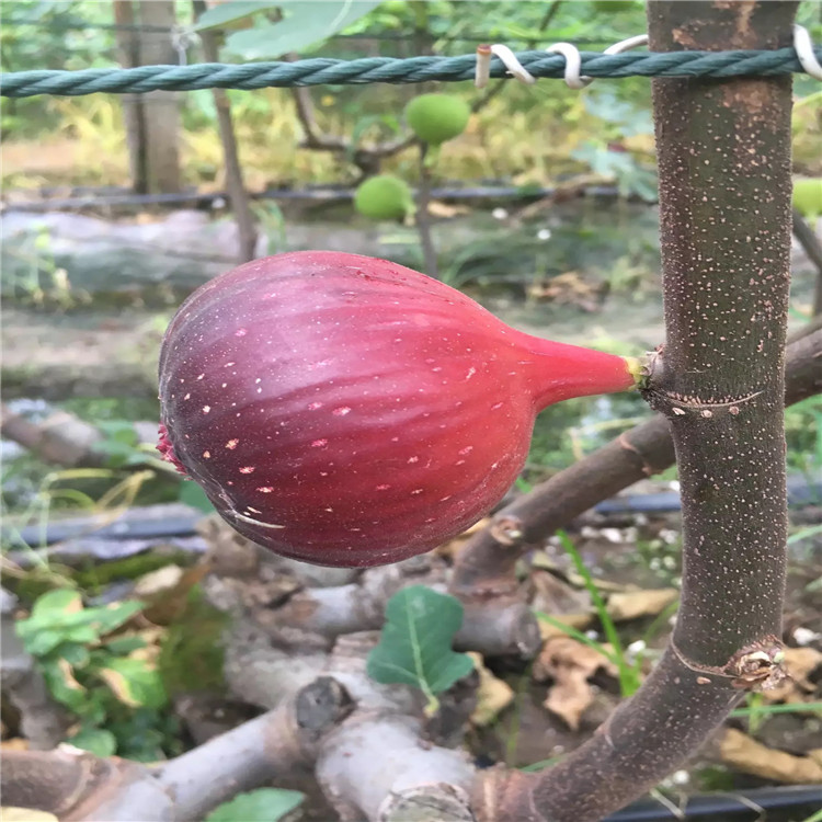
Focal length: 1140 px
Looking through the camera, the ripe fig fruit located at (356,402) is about eight inches away.
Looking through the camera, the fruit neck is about eight inches away.
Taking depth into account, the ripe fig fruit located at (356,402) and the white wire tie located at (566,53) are three inches apart.
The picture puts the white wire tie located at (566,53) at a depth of eight inches.
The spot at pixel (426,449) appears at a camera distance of eight inches.
